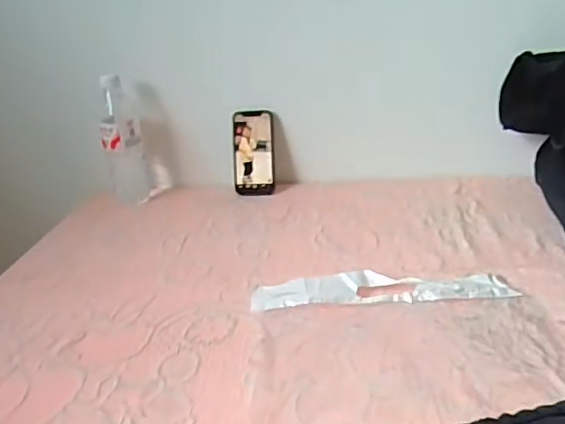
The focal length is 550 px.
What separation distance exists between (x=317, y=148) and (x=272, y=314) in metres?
0.528

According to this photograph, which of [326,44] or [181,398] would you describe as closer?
[181,398]

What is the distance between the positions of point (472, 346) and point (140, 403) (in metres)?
0.324

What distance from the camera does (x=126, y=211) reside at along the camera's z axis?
964mm

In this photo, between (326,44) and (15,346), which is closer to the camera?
(15,346)

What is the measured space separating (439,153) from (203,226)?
0.511 metres

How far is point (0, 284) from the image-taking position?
0.759 meters

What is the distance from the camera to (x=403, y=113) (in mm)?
1082

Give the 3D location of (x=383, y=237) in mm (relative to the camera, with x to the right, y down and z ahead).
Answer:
(145, 36, 781)

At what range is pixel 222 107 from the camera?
1.014 metres

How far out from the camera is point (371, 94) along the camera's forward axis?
1078 millimetres

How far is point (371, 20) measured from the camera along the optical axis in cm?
103.8

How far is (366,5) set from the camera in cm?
102.8

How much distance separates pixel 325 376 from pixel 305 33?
2.318 feet

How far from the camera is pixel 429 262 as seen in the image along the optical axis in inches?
27.70

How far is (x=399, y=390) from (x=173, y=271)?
365 millimetres

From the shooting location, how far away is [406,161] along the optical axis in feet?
3.595

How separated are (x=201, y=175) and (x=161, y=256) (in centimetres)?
27.7

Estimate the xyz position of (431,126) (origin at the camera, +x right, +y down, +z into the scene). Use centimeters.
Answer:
(29.4, -16.9, 108.1)

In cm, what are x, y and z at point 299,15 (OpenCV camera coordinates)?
(3.2, -36.4, 101.4)

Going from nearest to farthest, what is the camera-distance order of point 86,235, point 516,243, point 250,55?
point 516,243
point 86,235
point 250,55

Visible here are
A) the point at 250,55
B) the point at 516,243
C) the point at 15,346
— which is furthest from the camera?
the point at 250,55

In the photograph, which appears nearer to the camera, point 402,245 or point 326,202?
point 402,245
